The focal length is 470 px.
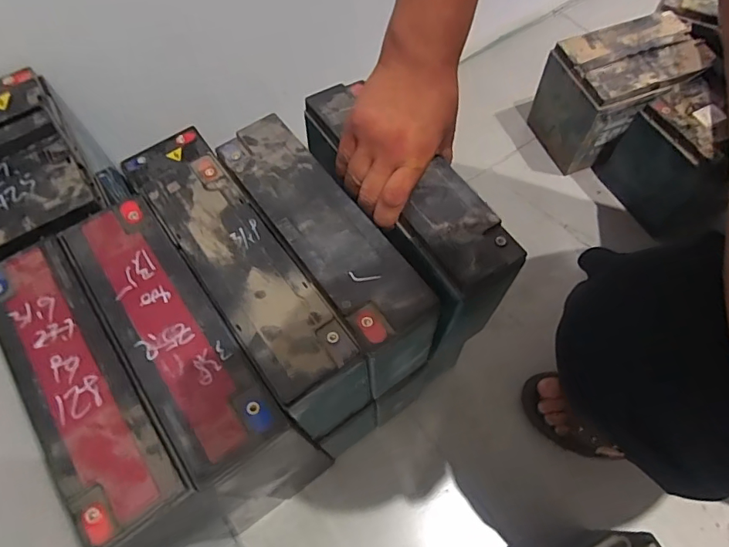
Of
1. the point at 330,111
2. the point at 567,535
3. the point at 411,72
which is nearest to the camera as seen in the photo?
the point at 411,72

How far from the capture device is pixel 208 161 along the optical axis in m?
0.466

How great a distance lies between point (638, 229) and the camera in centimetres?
80.9

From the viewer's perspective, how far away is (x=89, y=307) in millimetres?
390

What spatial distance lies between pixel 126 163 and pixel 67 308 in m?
0.368

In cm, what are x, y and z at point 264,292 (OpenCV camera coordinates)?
(-8.3, 1.5, 39.3)

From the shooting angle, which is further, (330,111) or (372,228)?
(330,111)

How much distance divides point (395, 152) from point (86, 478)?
1.099 ft

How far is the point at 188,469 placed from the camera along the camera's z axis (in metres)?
0.330

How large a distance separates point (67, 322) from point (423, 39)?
1.188 feet

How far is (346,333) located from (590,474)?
0.468 meters

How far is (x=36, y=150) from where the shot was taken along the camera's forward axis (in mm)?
467

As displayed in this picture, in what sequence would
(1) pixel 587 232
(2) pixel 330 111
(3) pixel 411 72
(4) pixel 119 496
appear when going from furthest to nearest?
(1) pixel 587 232, (2) pixel 330 111, (3) pixel 411 72, (4) pixel 119 496

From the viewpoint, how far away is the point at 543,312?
0.743 meters

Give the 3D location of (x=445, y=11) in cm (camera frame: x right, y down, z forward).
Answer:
(6.2, -19.7, 35.8)

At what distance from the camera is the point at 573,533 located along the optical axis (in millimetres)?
608

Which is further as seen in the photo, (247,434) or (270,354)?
(270,354)

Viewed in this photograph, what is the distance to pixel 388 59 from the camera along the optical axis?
399mm

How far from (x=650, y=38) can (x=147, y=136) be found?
82.2 cm

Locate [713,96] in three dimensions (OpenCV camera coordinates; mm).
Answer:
(534, -272, 716)

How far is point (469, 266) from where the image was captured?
1.282ft

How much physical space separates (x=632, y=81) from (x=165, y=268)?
2.438ft

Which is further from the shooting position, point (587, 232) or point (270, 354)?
point (587, 232)
